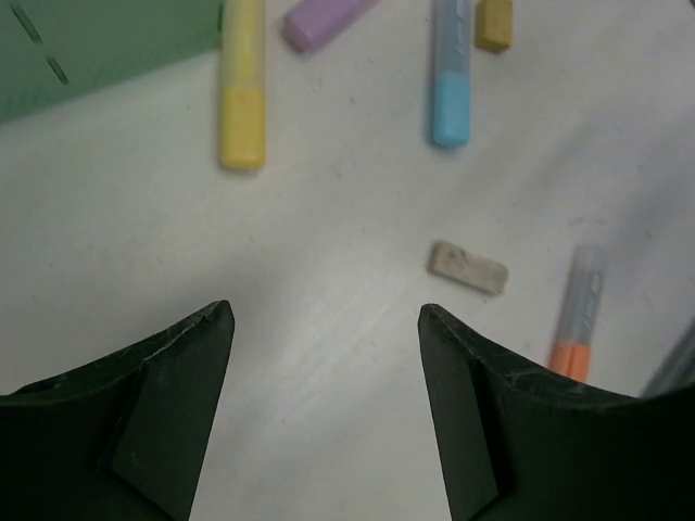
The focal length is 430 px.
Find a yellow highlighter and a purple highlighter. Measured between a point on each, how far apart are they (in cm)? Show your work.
Yellow highlighter: pixel (242, 147), depth ≈ 22.6 cm
Purple highlighter: pixel (315, 21), depth ≈ 24.3 cm
Difference in the image plane ≈ 8.6 cm
Depth difference = 24.3 - 22.6 = 1.7 cm
Total distance = √(difference in the image plane² + depth difference²) = √(8.6² + 1.7²) = 8.8 cm
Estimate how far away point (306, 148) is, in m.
0.255
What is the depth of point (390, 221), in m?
0.270
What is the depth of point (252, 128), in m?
0.229
